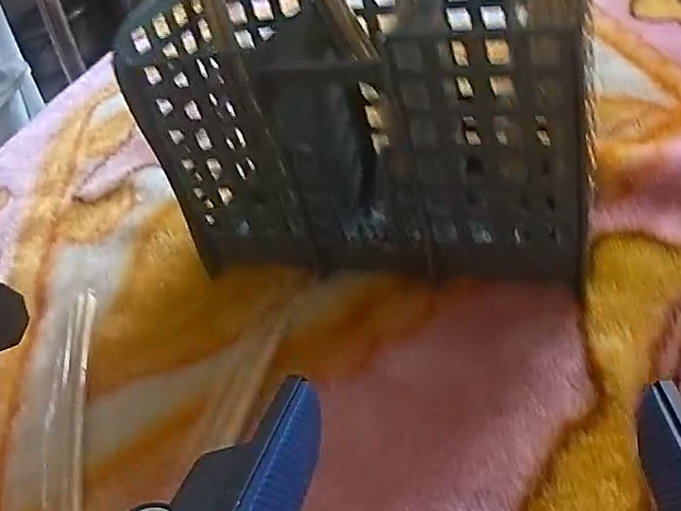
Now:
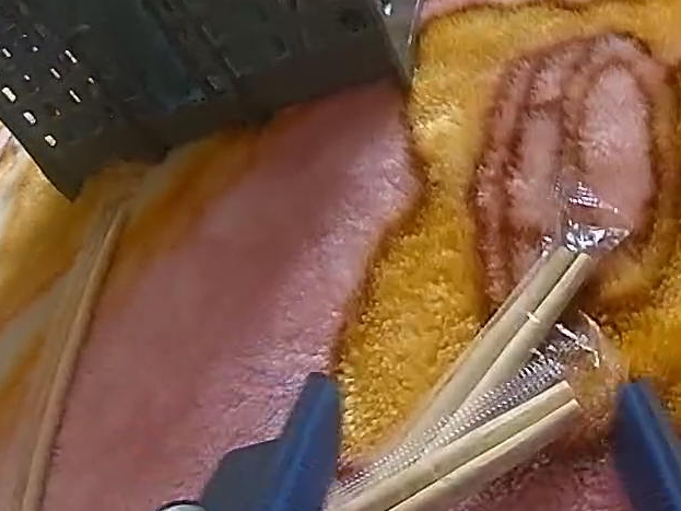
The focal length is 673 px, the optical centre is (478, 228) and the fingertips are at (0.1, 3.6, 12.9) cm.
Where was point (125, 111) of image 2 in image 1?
[309, 229]
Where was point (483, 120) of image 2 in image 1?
[650, 350]
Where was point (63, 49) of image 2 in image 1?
[277, 158]
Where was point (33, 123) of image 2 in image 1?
[200, 199]
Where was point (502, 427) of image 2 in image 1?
out of view
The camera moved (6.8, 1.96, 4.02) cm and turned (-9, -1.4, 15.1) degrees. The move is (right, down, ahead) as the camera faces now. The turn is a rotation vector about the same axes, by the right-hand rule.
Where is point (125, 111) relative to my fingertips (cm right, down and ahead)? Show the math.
In image 1: (309, 229)
Lens distortion: too large to triangulate
Depth by eye ~ 22.3 cm
Right of the camera ~ -13.2 cm
Down from the camera ~ -4.4 cm
From the fingertips = (right, down, depth) - fingertips = (-13.2, -4.4, 22.3) - (0.1, 3.6, 12.9) = (-13.3, -8.0, 9.4) cm
Between the fingers? no
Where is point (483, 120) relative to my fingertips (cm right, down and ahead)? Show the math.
In image 1: (650, 350)
Lens distortion: small
Corrected for the turn = (650, 350) rotated by (9, 1.4, -15.1) degrees = (678, 194)
Parallax in x = 678 - 483 = 195 px
Pixels from centre = 678 - 478 = 200 px
Depth = (focal length * move right - pixels from centre * move ahead) / parallax = (673 * 6.8 - 200 * 4.02) / 195 = (4576.4 - 804) / 195 = 3772.4 / 195 = 19.3 cm
Right of the camera = (x - centre x) * depth / focal length = (483 - 478) * 19.3 / 673 = 0.1 cm
Down from the camera = (y - centre y) * depth / focal length = (120 - 228) * 19.3 / 673 = -3.1 cm
From the fingertips = (right, down, depth) - fingertips = (0.1, -3.1, 19.3) - (0.1, 3.6, 12.9) = (0.0, -6.7, 6.4) cm
Between the fingers? no
